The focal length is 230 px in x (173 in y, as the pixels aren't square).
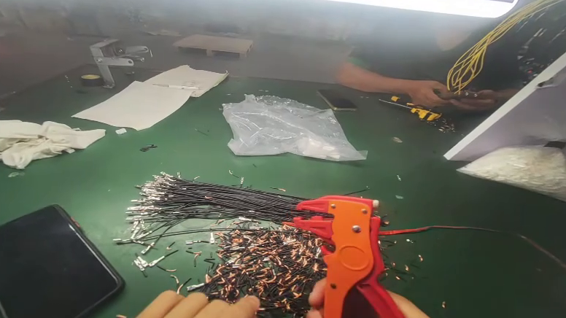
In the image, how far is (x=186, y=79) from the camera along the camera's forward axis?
0.66 metres

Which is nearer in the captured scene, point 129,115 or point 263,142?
point 263,142

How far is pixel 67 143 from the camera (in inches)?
13.66

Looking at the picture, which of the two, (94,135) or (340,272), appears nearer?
(340,272)

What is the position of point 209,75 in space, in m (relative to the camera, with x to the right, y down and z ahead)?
(-0.231, -0.350, 0.692)

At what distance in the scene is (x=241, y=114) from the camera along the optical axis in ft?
1.51

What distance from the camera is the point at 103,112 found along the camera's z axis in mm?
468

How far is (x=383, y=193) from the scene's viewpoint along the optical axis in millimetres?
401

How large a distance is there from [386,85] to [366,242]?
705 mm

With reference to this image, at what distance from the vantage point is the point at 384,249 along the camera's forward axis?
312 millimetres

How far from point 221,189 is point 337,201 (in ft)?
0.61

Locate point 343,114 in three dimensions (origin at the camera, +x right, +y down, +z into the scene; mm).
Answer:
(164, -164, 635)

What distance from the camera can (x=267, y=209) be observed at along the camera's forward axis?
32.8 cm

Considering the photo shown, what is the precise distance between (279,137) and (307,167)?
91mm

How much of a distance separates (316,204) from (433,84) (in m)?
0.69

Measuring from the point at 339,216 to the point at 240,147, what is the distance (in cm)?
26.2

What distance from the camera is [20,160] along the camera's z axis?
31.7 centimetres

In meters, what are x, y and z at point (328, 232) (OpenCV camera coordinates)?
(0.039, 0.084, 0.209)

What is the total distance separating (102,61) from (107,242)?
58.6cm

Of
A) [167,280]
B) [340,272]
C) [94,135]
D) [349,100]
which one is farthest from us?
[349,100]

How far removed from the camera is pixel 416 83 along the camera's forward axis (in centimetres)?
68.6

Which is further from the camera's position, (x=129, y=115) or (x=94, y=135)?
(x=129, y=115)

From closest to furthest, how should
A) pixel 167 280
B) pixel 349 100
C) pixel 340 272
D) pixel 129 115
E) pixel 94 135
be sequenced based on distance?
pixel 340 272, pixel 167 280, pixel 94 135, pixel 129 115, pixel 349 100
